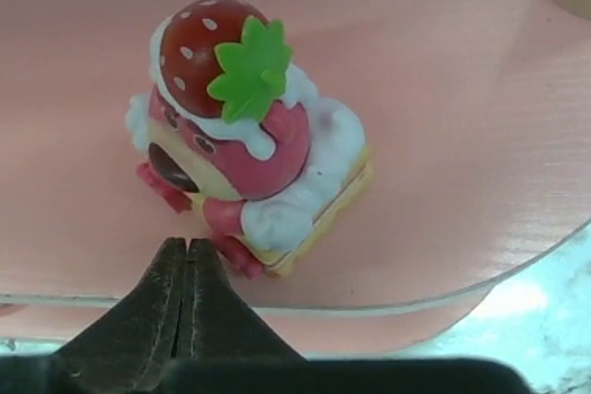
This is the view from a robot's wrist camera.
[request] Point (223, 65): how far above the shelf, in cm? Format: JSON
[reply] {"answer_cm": 6.3}
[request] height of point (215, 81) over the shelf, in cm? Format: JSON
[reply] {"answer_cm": 6.2}
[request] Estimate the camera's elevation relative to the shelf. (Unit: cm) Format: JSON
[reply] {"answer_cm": 15.6}
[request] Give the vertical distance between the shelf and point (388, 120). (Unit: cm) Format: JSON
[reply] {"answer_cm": 0.0}
